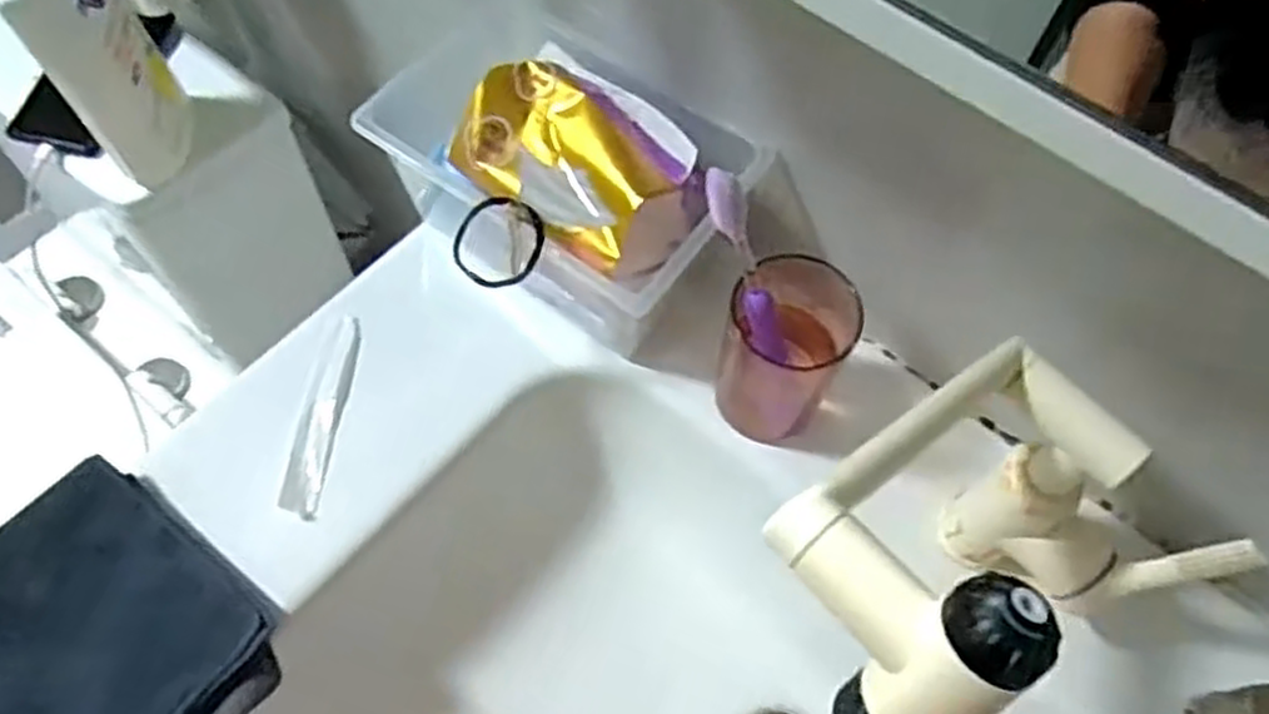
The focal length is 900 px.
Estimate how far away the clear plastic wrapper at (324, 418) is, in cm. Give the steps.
Endpoints: (349, 316), (295, 515)
True span ≈ 12.5 cm
Span in the image = √((349 − 295)² + (515 − 316)²) = 206 px
Depth = focal length × true span / span in the image = 900 × 12.5 / 206 = 54.6 cm
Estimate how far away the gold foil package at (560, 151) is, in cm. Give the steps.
Endpoints: (476, 86), (687, 237)
True span ≈ 14.3 cm
Span in the image = √((687 − 476)² + (237 − 86)²) = 259 px
Depth = focal length × true span / span in the image = 900 × 14.3 / 259 = 49.7 cm
